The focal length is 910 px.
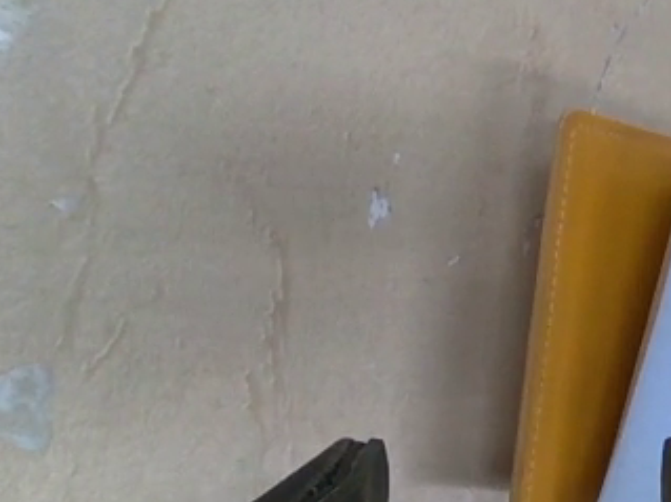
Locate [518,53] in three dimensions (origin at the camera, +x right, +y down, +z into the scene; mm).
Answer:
(45, -49, 221)

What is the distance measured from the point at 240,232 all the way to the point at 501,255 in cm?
6.3

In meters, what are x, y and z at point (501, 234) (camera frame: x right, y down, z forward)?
(0.041, -0.004, 0.223)

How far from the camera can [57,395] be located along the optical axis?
0.663ft

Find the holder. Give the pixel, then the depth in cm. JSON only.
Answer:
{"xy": [520, 454], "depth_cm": 20.3}

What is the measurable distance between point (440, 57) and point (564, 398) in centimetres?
8.5

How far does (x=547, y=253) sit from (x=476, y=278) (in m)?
0.030

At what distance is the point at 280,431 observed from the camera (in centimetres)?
21.4

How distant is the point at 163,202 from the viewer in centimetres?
20.4

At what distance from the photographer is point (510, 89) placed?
8.70 inches

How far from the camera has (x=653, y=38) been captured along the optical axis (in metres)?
0.230

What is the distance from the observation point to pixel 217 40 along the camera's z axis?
20.4 centimetres

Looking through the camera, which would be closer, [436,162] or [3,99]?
[3,99]

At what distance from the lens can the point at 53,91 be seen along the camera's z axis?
7.78 inches

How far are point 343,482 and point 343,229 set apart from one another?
10.1cm

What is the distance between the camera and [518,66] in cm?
22.1

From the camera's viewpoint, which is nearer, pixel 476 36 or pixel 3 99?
pixel 3 99
